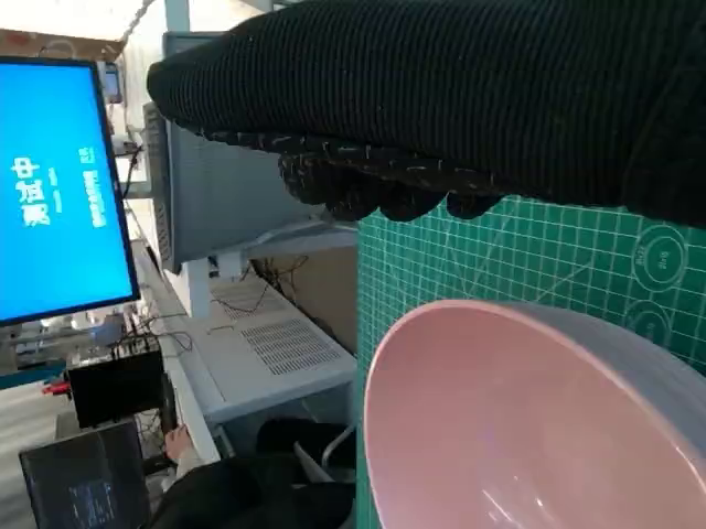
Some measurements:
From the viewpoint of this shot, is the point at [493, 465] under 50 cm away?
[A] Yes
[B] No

A

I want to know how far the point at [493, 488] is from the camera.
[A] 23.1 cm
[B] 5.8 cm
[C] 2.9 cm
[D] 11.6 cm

A

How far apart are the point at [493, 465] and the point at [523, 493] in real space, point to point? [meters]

0.018 m.

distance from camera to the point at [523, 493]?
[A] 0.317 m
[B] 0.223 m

B

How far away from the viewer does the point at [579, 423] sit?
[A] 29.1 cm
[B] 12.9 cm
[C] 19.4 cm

C

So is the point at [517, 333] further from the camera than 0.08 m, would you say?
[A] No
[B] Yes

B

